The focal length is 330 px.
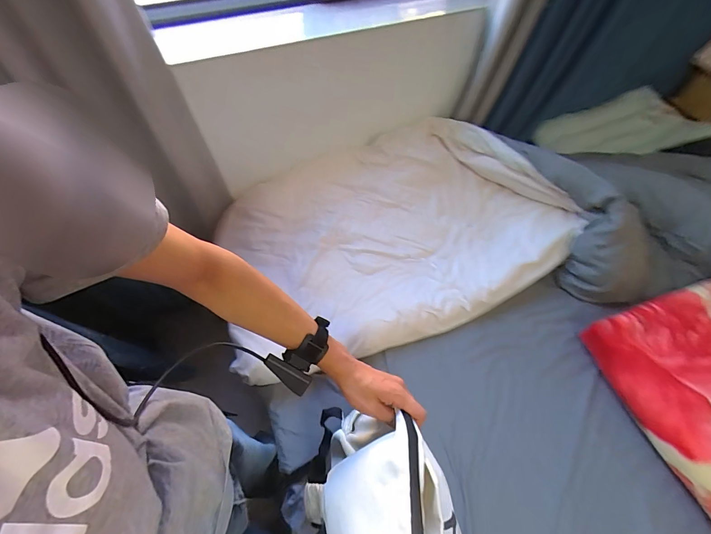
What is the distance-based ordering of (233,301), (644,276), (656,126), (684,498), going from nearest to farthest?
(233,301), (684,498), (644,276), (656,126)

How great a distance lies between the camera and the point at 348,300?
91.3 centimetres

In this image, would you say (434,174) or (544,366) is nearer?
(544,366)

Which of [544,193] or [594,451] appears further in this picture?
[544,193]

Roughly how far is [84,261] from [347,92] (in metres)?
0.951

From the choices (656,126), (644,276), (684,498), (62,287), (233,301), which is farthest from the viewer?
(656,126)

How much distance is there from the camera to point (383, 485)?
0.372 m

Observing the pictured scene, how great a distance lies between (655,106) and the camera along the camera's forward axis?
3.587ft

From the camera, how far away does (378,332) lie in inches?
34.98

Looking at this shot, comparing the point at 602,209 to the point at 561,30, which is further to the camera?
the point at 602,209

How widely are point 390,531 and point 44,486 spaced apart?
30.1 centimetres

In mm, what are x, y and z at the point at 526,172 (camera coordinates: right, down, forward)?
(513, -284, 996)

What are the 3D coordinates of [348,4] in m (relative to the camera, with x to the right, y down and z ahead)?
(-0.018, -0.638, 0.808)

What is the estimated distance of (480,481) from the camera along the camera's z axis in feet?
2.605

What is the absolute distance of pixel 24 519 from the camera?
0.188 meters

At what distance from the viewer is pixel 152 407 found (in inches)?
15.58

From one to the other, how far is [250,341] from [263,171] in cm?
52.5

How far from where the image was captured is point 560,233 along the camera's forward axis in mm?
1000

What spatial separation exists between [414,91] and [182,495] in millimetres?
1124

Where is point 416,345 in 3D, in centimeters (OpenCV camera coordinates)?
(17.1, 21.8, 93.0)

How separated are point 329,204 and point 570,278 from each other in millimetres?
769

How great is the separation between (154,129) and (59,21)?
0.240m

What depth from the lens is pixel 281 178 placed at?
3.439ft
